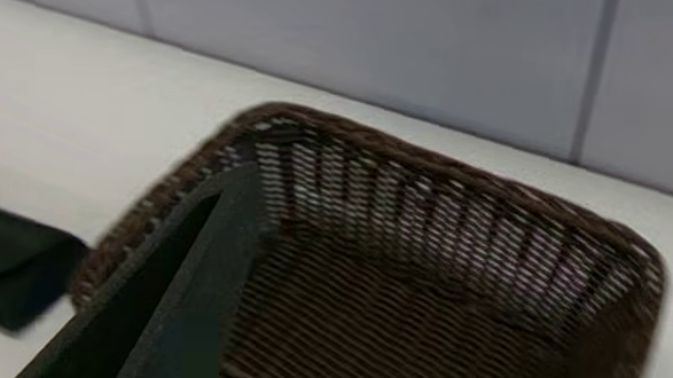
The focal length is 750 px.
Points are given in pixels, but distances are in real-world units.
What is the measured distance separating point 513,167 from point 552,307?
0.194 meters

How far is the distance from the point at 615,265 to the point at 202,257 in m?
0.411

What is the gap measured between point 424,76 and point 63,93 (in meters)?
0.347

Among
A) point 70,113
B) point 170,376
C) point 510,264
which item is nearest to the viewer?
point 170,376

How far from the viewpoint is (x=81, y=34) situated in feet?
2.644

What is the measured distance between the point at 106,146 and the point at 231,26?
0.169 metres

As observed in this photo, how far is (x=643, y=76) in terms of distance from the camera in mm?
585

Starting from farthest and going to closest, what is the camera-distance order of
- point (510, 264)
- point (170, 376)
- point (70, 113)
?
point (70, 113) > point (510, 264) > point (170, 376)

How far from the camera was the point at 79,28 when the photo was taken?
0.813 metres

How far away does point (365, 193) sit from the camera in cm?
54.5

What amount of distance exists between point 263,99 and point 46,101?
0.671 feet

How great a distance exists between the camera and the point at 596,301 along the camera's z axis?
48.5cm

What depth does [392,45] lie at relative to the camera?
67.2cm

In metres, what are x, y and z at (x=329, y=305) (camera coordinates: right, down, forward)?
(-0.003, 0.087, 0.555)

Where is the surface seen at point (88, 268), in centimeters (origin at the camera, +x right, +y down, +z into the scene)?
(-14.7, 4.8, 45.5)

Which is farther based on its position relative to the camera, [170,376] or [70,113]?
[70,113]

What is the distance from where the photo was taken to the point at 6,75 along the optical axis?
74.9 centimetres

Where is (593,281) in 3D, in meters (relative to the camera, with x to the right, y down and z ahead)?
(0.173, 0.061, 0.479)

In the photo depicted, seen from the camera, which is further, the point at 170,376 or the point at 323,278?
the point at 323,278

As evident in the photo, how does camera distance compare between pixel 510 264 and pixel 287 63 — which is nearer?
pixel 510 264

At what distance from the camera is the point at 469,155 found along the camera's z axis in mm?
682

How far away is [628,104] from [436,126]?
0.600ft

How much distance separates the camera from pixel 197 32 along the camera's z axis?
0.765 metres
